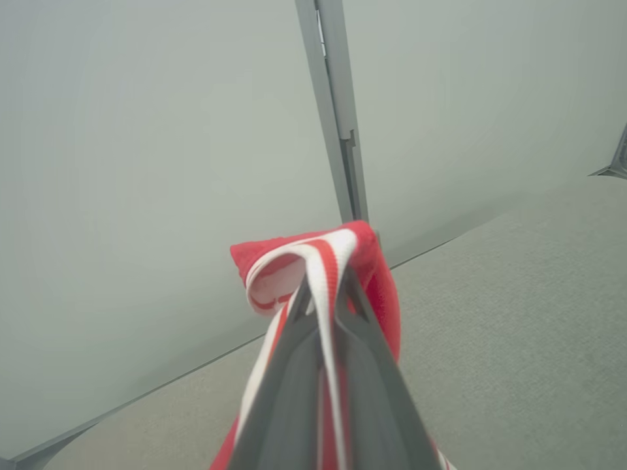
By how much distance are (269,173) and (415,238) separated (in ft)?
1.48

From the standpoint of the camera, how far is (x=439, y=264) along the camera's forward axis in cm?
50.1

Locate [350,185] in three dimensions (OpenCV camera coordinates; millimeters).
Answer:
(77, -103, 666)

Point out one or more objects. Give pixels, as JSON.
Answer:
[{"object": "garment", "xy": [378, 281]}]

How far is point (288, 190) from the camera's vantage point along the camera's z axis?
0.60 meters

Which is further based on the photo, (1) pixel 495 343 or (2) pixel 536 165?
(2) pixel 536 165

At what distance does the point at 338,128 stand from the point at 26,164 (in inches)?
17.84

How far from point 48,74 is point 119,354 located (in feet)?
1.62

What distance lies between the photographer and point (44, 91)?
0.38m

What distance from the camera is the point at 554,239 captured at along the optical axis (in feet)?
1.62

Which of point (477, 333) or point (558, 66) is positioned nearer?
point (477, 333)

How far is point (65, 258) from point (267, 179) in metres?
0.32

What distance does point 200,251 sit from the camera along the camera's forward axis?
23.13 inches

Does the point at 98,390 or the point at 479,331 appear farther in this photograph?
the point at 98,390

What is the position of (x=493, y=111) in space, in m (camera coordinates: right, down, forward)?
(0.403, -0.276, 0.689)

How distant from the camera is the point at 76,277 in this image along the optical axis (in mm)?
515

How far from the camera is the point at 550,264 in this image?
456 millimetres

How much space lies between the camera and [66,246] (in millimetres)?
482
